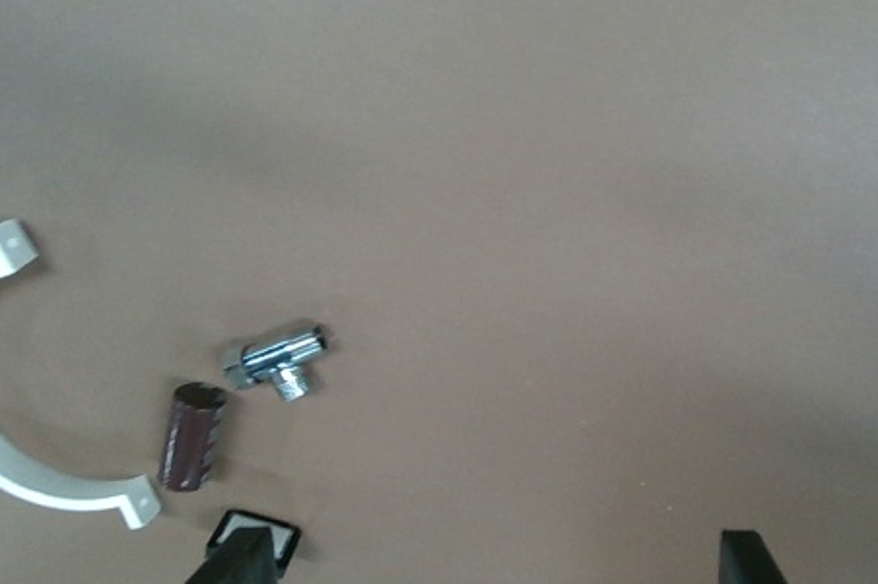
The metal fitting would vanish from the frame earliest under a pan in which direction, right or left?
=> right
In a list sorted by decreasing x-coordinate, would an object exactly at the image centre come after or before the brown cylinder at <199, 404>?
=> before
